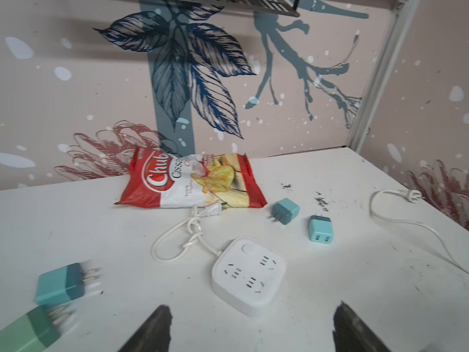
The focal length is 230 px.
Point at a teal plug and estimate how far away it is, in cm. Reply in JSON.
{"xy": [320, 228], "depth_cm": 43.1}
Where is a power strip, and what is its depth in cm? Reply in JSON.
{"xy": [249, 269], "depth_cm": 34.0}
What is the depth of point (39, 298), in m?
0.282
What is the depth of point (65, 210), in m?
0.431
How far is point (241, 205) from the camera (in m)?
0.479
